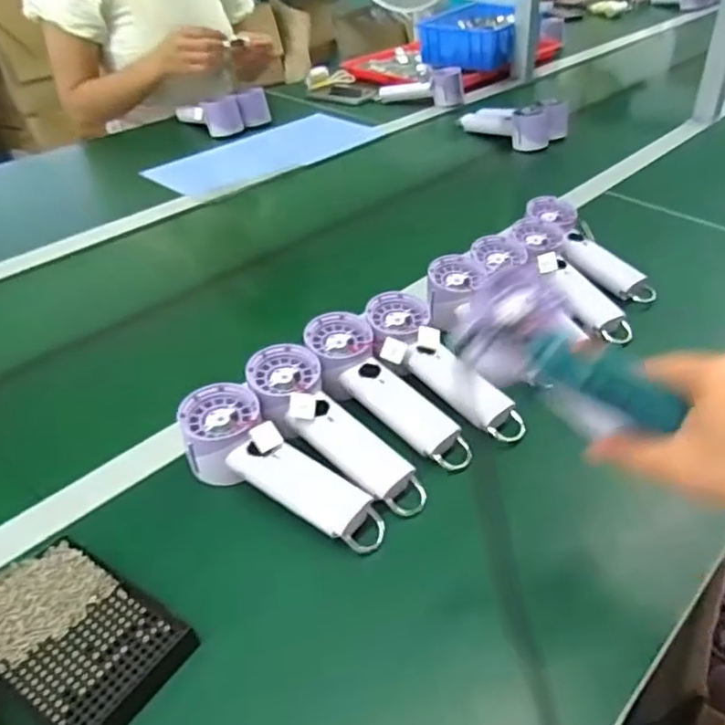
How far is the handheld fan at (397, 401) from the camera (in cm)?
56.4
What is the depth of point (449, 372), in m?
0.57
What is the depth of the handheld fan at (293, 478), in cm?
48.9
